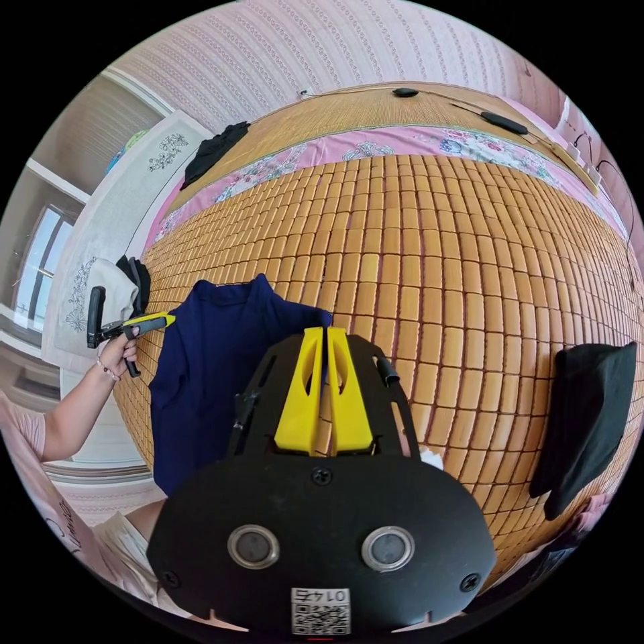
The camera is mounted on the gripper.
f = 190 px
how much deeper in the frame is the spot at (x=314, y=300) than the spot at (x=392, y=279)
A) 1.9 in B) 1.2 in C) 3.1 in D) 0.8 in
B)
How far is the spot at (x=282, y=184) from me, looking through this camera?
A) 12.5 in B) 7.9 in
A)
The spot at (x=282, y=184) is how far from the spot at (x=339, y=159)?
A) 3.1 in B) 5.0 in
B)
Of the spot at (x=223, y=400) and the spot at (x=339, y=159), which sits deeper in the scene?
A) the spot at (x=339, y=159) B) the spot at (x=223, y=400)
A)
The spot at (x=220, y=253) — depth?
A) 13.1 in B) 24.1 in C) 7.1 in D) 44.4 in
A)
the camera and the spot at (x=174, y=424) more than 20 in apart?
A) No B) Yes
A)
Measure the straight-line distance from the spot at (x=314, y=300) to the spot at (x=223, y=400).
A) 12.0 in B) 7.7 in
B)
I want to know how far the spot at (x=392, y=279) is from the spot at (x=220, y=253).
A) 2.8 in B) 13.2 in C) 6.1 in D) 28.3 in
B)
